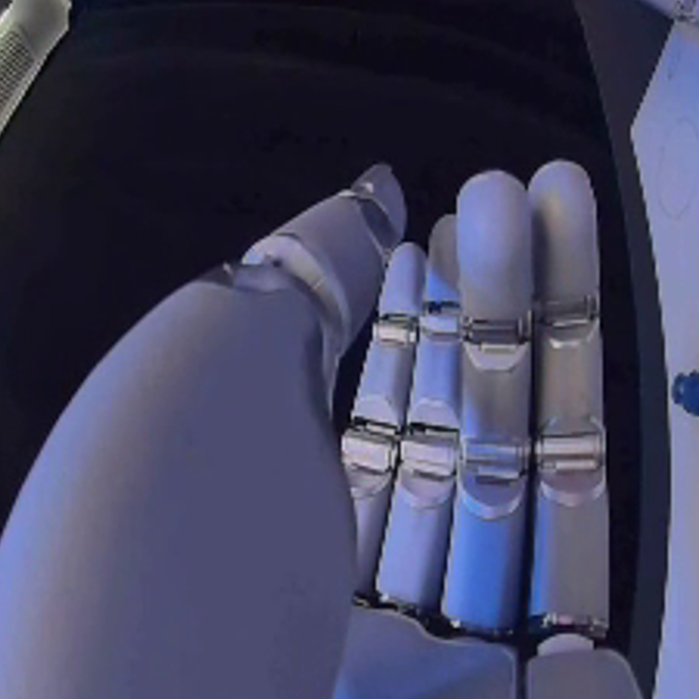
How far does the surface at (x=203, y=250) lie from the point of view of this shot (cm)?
64.7 centimeters.

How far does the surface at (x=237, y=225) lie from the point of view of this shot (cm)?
64.4 centimeters.

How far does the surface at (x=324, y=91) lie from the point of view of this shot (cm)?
69.1 centimeters.

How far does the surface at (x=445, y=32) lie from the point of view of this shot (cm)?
68.1 centimeters.

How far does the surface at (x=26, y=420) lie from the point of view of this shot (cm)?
65.1 centimeters.

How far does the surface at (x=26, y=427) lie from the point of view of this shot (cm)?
64.7 centimeters.

